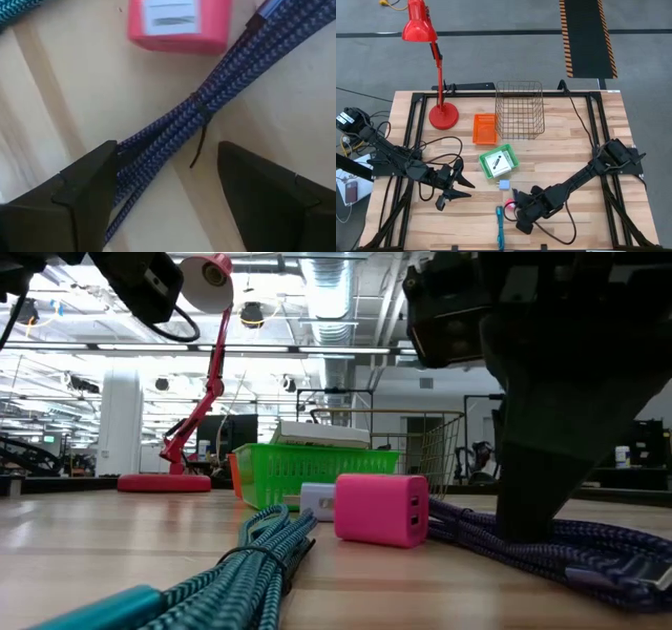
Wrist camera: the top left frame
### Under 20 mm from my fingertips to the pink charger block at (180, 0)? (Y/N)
N.

